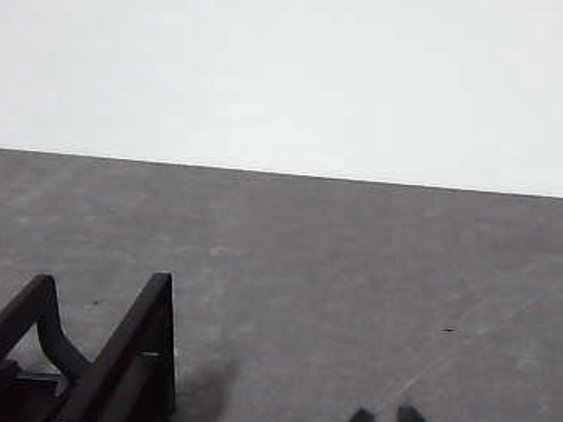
The actual distance between the spot at pixel (354, 70) and the spot at pixel (443, 142) is close to 11.1 centimeters.
The camera sees the spot at pixel (443, 142) at a depth of 71.2 centimeters.
The spot at pixel (237, 70) sits 71.9 centimeters from the camera.
The camera depth at the spot at pixel (18, 68) is 75.1 centimeters.
The depth of the spot at pixel (432, 158) is 72.0 centimeters.
Seen from the camera, the spot at pixel (354, 70) lies at a depth of 70.3 centimeters.
Between the spot at pixel (257, 271) and the spot at pixel (219, 372), the greater distance from the camera belongs to the spot at pixel (257, 271).
